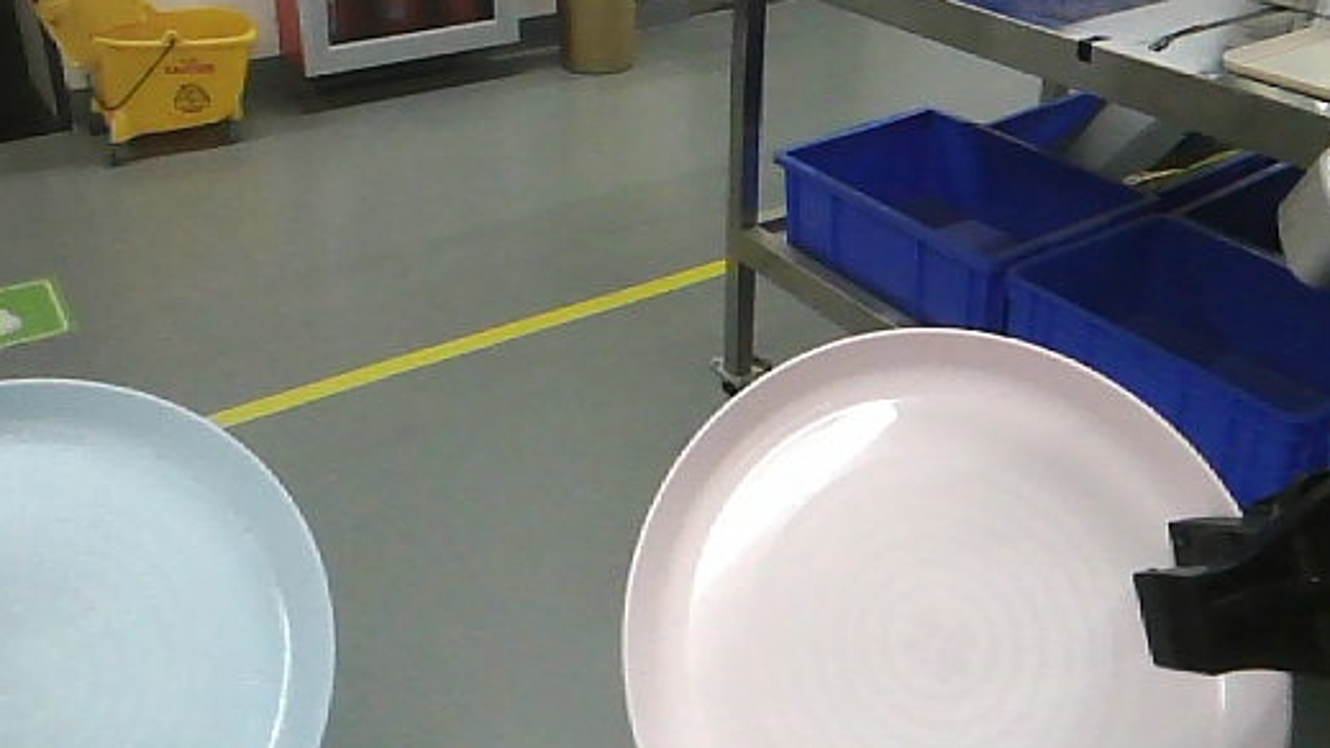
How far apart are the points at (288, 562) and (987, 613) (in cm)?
22.6
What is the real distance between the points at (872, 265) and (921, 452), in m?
1.56
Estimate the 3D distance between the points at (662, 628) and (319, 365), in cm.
220.6
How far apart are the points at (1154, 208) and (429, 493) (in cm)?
124.8
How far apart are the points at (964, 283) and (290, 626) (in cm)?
144.6
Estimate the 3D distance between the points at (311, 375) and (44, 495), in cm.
212.9
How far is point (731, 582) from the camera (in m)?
0.39
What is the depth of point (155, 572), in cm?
41.0
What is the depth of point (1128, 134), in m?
2.18
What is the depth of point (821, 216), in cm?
200.8
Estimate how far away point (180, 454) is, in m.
0.43
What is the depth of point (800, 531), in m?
0.40
